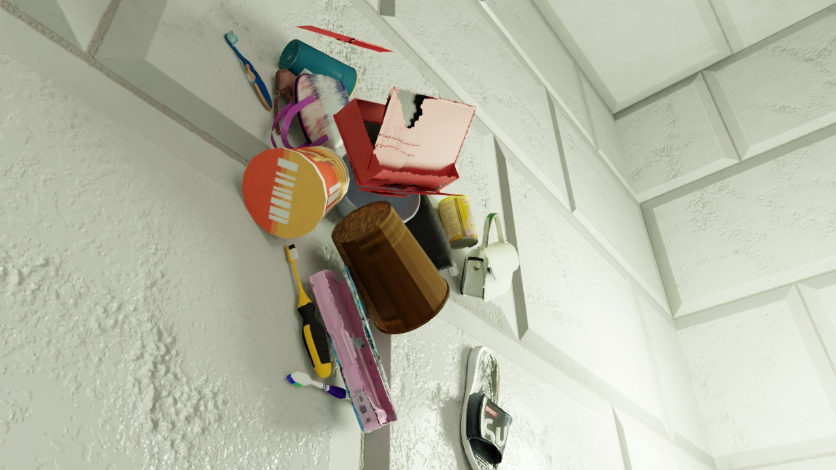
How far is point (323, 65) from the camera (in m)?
1.004
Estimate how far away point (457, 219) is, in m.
1.227
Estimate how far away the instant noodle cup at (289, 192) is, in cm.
86.2
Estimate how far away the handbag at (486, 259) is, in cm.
124.1
